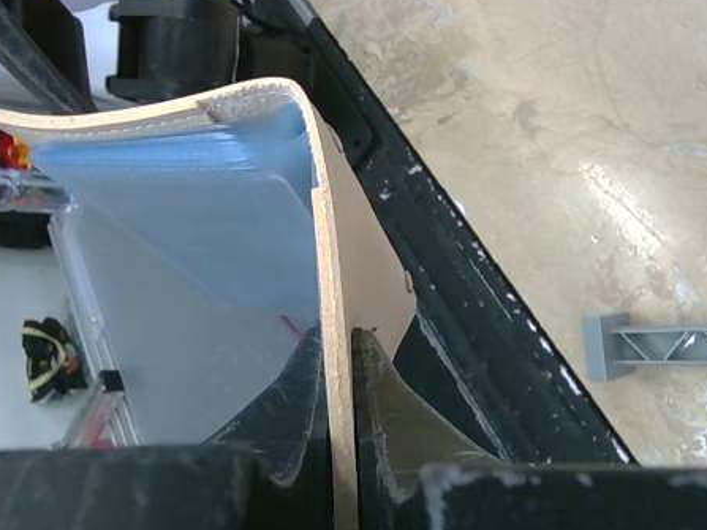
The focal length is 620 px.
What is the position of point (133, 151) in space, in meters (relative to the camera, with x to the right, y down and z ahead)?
(-0.047, -0.024, 0.132)

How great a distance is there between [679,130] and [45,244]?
2.956m

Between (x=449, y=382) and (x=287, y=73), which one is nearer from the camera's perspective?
(x=449, y=382)

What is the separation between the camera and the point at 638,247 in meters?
0.313

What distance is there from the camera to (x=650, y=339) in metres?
0.292

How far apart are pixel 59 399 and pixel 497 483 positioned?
2.719 metres

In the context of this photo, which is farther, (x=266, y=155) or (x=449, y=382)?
(x=449, y=382)

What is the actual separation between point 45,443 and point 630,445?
2.477 m

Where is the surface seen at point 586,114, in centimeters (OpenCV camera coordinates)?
(12.4, -8.0, 33.2)

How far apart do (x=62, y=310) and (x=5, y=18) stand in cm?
279.6

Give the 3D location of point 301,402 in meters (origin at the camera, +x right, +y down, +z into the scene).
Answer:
(-0.008, 0.021, 0.096)

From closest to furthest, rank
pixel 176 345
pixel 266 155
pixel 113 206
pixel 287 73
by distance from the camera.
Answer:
pixel 266 155, pixel 113 206, pixel 287 73, pixel 176 345

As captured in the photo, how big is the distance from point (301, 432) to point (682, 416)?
0.276m

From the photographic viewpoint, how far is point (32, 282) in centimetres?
267.3

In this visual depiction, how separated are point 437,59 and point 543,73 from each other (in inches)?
3.17

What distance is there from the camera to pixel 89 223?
834 millimetres

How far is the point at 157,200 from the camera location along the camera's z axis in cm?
15.3

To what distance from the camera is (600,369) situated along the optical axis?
0.297m

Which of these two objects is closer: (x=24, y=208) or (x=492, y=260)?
(x=492, y=260)

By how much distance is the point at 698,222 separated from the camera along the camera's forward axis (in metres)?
0.292

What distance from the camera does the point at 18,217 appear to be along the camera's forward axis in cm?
266.0

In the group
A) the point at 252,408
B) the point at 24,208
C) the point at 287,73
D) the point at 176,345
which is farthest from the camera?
the point at 24,208

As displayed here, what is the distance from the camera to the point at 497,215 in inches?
14.70
